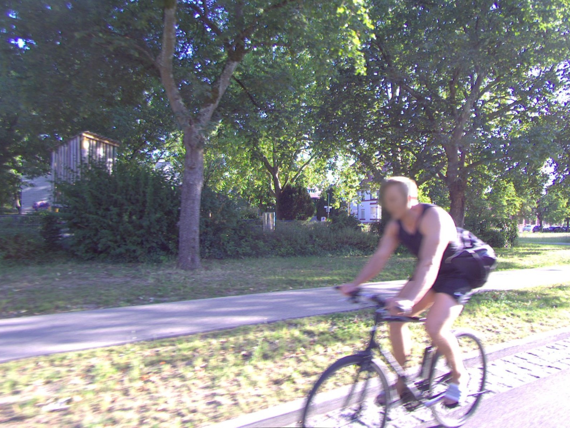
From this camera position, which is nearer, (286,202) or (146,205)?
(146,205)

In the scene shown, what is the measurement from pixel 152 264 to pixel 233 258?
2.04 metres

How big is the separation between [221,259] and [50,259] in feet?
12.9

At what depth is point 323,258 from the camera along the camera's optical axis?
9808mm

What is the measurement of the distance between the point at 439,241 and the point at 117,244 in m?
8.16

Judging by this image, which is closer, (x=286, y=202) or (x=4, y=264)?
(x=4, y=264)

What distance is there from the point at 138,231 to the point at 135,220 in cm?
36

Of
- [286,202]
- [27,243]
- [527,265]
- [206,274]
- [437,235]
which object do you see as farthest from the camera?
[286,202]

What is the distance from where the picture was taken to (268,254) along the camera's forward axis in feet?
34.4

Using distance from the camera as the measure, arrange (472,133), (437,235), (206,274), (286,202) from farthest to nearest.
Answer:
1. (286,202)
2. (472,133)
3. (206,274)
4. (437,235)

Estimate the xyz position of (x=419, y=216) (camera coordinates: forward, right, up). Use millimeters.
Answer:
(2530, 979, -19)

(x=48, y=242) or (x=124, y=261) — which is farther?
(x=48, y=242)

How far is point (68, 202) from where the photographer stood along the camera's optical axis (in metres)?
8.46

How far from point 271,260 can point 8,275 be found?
17.8 ft

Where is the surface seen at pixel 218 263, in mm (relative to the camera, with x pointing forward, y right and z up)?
(8520, -1599, -1150)

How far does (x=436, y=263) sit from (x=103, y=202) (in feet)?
26.4

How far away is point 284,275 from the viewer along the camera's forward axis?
767 cm

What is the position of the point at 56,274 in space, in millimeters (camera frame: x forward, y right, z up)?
(6803, -4347, -1106)

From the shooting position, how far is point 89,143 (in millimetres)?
13732

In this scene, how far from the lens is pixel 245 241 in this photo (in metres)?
10.7

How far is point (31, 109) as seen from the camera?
852 cm

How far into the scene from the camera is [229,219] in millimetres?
9882

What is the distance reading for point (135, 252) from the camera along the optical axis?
873 cm
